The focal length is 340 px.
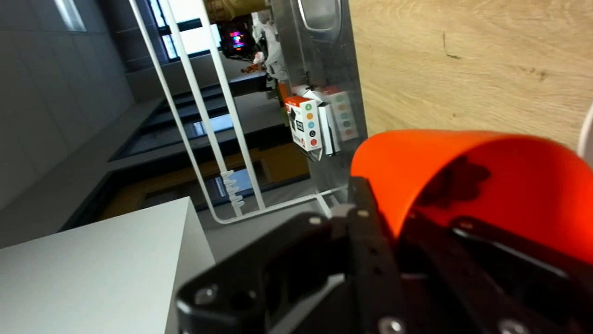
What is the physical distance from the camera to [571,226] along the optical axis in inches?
5.81

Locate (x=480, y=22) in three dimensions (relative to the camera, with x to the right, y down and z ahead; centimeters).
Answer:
(17.8, -14.2, 33.4)

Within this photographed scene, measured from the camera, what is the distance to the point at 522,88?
30.8cm

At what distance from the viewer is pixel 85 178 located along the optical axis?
2438 mm

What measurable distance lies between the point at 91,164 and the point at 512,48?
2976 millimetres

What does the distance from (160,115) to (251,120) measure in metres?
1.51

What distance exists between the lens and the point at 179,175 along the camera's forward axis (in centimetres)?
274.1

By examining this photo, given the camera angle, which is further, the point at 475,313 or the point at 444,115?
the point at 444,115

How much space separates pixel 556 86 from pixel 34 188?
114.33 inches

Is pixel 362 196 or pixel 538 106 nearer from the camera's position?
pixel 362 196

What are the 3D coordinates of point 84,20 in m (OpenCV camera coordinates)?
(-2.215, -1.515, 3.513)

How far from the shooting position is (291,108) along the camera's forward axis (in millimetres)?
1186

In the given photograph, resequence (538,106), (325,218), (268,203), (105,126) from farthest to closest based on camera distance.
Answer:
(105,126)
(268,203)
(538,106)
(325,218)

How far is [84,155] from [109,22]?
199.5cm

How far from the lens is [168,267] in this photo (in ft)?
2.30

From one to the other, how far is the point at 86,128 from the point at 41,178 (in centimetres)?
77.9

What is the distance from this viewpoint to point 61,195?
2220mm

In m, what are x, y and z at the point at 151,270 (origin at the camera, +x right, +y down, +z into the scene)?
(-0.304, 0.213, 0.701)

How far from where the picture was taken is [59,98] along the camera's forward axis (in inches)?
111.04

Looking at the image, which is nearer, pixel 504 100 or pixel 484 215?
pixel 484 215

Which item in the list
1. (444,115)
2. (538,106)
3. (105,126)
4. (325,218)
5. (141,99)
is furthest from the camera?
(141,99)

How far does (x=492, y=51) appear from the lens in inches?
12.99

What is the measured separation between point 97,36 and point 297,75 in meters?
3.50
